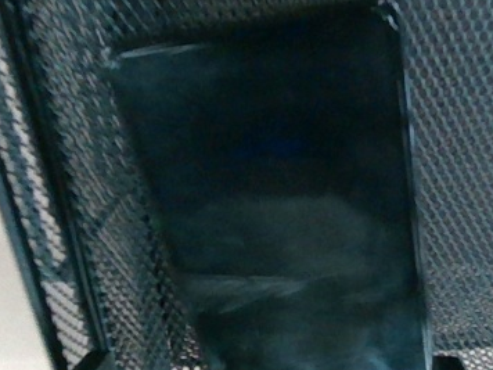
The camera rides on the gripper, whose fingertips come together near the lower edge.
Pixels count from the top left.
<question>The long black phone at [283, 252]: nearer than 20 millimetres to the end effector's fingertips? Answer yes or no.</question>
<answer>No.</answer>
